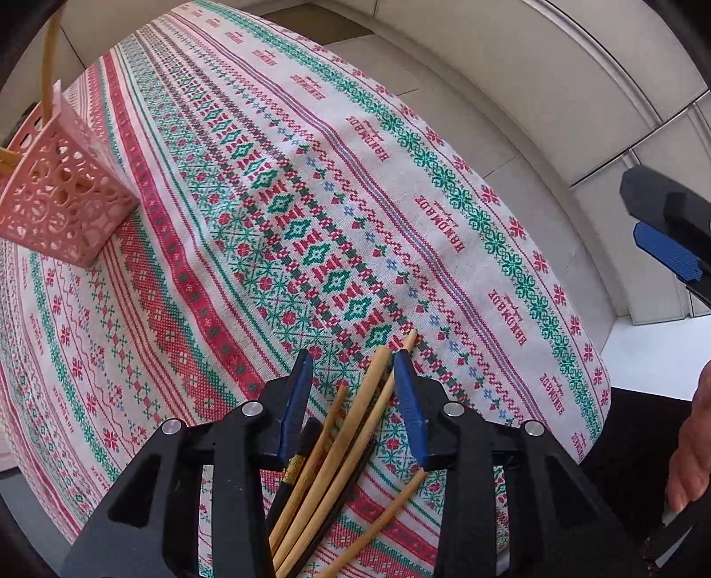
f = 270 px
Measured from the camera, pixel x=494, y=85 is 45.2 cm away.
Pixel x=262, y=309 is at a depth of 13.5 cm.
In this image, the depth of pixel x=252, y=142 is roughly 14.9 cm.
Of pixel x=364, y=92 and pixel x=543, y=227, the one nearer the lens is pixel x=364, y=92.
The distance from the camera to pixel x=375, y=335 is 13.9 cm.
